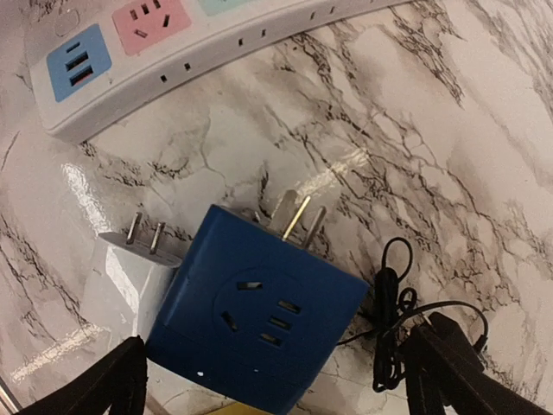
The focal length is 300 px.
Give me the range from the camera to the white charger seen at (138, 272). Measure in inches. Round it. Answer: 5 in
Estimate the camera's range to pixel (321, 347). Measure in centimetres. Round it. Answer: 9 cm
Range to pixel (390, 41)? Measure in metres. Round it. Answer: 0.16 m
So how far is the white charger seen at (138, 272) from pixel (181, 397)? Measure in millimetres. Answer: 87 mm
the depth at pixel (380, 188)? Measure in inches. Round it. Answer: 6 in
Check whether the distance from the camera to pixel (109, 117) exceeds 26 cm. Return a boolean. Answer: False
